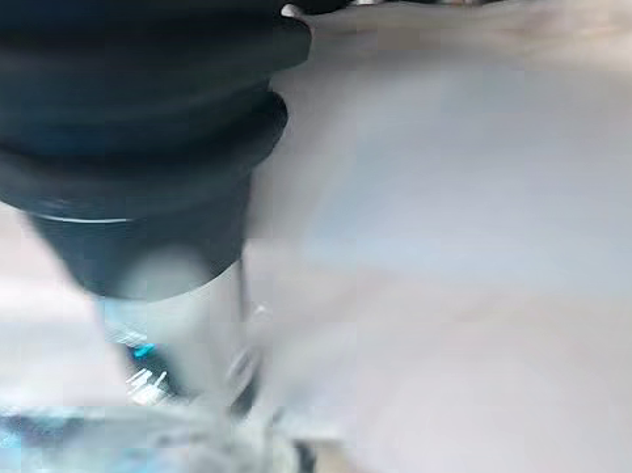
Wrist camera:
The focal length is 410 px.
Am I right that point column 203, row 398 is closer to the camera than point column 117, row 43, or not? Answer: No
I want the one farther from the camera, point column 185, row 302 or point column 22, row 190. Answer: point column 185, row 302
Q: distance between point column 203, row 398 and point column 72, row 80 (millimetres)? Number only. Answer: 118
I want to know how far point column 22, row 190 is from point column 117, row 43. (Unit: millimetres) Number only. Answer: 34
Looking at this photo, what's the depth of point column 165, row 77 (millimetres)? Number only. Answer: 67
